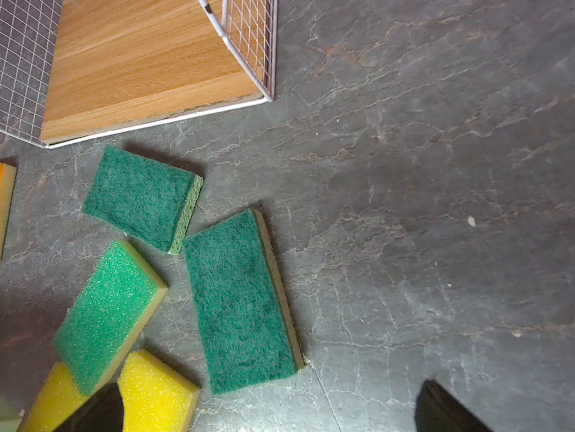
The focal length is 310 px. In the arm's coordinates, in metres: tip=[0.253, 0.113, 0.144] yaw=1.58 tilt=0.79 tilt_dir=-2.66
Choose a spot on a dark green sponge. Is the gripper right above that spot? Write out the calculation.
Dark green sponge: pixel (239, 298)
Where the gripper would land: (341, 344)
Error right in the image ≈ -0.069 m
Error up in the image ≈ 0.030 m
Image right, in the arm's axes = (cos(yaw), sin(yaw)) = (cos(1.58), sin(1.58)) = (-0.009, 1.000)
Image up, in the arm's axes = (-sin(yaw), cos(yaw)) = (-1.000, -0.009)
Move = error right × image right + error up × image up = -0.069 × (-0.009, 1.000) + 0.030 × (-1.000, -0.009) = (-0.029, -0.069) m
Target = tip + move = (0.253, 0.113) + (-0.029, -0.069) = (0.224, 0.044) m
Length of the move = √((-0.029)² + (-0.069)²) = 0.075 m
Lined up (within 0.02 m)? 0.075 ≥ 0.02, so no
